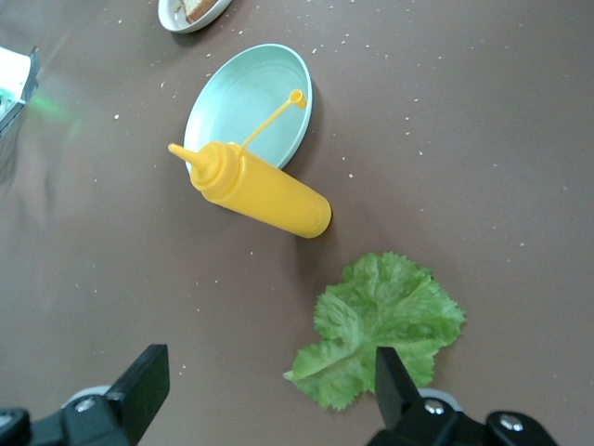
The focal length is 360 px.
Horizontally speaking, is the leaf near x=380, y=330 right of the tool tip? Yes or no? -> yes
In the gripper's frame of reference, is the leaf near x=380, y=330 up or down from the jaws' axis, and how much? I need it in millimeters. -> down by 45 millimeters
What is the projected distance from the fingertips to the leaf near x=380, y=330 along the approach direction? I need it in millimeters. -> 134 millimeters
